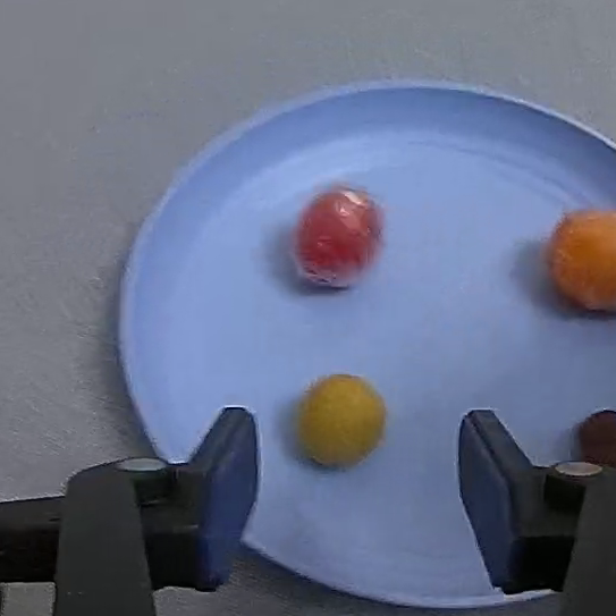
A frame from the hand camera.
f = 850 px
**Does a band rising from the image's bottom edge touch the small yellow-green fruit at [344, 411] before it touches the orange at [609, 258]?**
yes

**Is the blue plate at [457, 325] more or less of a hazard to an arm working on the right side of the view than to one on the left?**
more

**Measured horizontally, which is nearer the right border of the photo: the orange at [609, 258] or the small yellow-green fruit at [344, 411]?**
the orange

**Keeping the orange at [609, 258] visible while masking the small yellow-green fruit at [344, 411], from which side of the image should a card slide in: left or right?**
left

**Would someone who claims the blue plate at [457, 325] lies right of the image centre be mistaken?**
no

